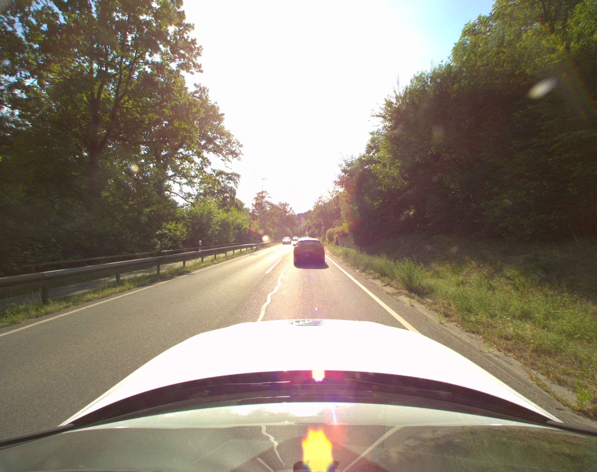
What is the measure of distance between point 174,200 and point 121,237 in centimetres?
424

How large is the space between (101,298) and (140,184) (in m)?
10.0

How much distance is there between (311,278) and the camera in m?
8.06

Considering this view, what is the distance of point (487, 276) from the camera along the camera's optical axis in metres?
5.68

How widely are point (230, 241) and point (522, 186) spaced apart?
25.2 m

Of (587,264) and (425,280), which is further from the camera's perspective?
(425,280)

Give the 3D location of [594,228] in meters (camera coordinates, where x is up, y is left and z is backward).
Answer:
(0.14, -6.90, -5.29)

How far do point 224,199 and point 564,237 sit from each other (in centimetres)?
4270

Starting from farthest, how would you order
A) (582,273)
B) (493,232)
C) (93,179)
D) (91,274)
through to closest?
(93,179) → (493,232) → (91,274) → (582,273)

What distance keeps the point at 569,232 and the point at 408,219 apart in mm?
9229

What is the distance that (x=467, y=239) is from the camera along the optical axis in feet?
28.8

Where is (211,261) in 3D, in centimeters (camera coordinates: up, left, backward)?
(-165, 578, -1418)

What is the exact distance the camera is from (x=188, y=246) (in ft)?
58.9

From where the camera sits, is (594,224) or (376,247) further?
(376,247)

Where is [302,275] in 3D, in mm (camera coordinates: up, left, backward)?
(-1572, 15, -8688)

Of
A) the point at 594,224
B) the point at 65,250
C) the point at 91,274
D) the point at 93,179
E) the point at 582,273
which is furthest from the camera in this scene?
the point at 93,179

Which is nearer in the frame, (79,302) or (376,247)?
(79,302)

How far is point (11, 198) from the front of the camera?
22.0 ft

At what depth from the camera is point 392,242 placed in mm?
13633

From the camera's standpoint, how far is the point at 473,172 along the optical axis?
7.18 metres

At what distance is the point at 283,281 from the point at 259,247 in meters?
21.0

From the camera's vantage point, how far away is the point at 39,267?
8.07 metres

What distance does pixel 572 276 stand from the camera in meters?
4.22
